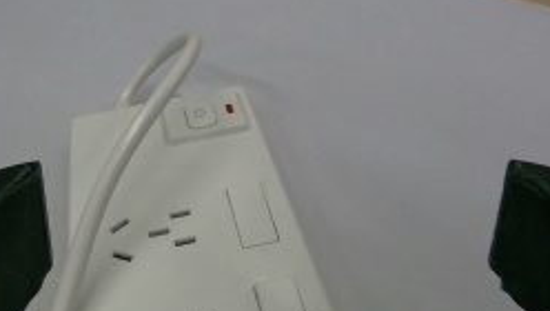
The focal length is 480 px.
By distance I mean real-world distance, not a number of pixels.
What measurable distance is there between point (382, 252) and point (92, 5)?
0.267m

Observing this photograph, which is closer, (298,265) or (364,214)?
(298,265)

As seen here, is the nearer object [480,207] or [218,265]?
[218,265]

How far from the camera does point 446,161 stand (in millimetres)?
236

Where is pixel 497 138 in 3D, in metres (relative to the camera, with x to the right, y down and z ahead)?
(0.108, -0.008, 0.247)

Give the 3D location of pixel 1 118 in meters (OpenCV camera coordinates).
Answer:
(-0.152, -0.020, 0.254)

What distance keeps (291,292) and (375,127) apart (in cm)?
11.7

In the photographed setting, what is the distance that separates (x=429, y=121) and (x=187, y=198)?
5.35 inches

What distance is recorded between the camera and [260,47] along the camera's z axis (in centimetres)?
30.0

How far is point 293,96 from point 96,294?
0.152 meters

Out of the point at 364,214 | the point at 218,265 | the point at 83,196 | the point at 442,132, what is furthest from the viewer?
the point at 442,132

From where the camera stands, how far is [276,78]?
0.278 metres

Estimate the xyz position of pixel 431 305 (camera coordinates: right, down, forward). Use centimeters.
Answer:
(5.7, 5.6, 18.6)

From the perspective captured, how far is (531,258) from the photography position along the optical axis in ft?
0.286

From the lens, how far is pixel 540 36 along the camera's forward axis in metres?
0.308

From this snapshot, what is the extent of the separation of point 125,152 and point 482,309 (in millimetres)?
142

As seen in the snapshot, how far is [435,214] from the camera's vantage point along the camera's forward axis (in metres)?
0.215

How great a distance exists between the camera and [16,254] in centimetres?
7.7

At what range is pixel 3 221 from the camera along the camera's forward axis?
0.241 feet

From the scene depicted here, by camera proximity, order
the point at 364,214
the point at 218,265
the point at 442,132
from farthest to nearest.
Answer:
1. the point at 442,132
2. the point at 364,214
3. the point at 218,265

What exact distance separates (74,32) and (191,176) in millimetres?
182

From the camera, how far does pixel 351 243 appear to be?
20.4 centimetres

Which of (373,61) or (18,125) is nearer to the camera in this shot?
(18,125)
